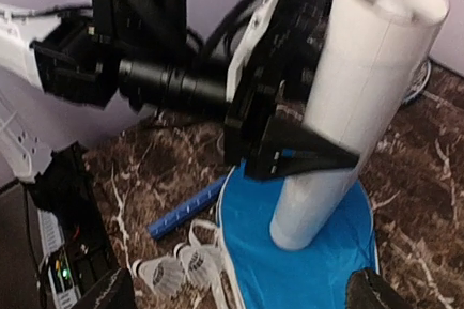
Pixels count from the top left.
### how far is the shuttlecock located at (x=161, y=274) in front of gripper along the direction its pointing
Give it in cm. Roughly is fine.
The axial distance from the jaws to the shuttlecock located at (x=161, y=274) is 26 centimetres.

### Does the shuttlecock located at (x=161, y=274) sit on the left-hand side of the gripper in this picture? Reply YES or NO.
YES

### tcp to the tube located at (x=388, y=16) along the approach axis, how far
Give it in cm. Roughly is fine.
The remaining forward travel before the fingers are even with the tube located at (x=388, y=16) is 11 centimetres.

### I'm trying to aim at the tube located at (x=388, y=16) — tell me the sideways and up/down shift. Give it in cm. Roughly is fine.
Before approaching the tube located at (x=388, y=16), the arm must first move 7 centimetres right and 5 centimetres up.

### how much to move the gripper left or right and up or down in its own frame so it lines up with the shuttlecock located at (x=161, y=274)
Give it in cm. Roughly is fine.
The in-plane displacement from the gripper axis to the shuttlecock located at (x=161, y=274) amounts to 11 centimetres left and 34 centimetres down.

